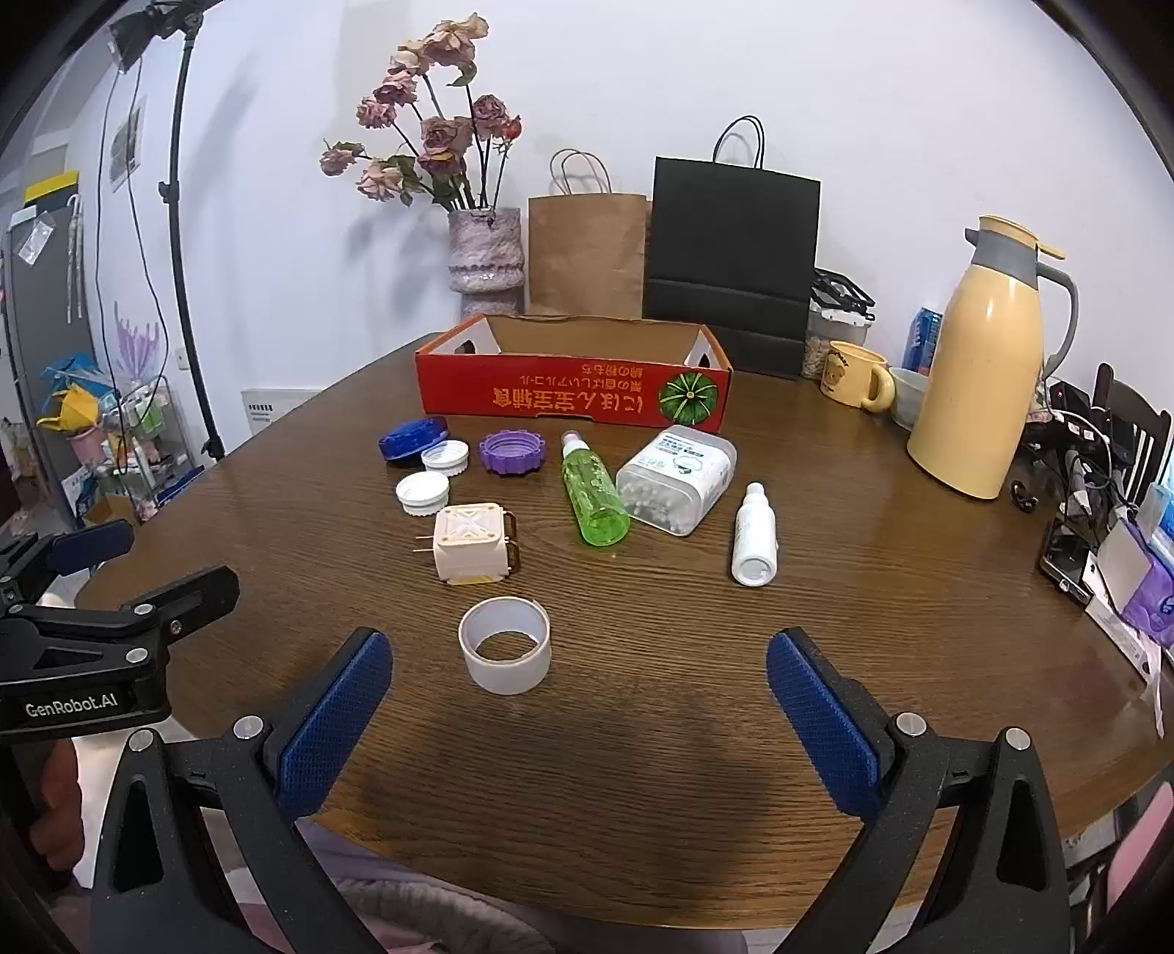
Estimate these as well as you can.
Question: The white plug adapter width in cm? Just the number.
Answer: 4.9

Question: How far are the red cardboard box near <573, 393> and the small white bottle near <754, 534> from each other in cm? Just the number.
Answer: 24.6

Question: Which is nearest the camera out of the green spray bottle near <593, 489> and the white tape roll?
Answer: white tape roll

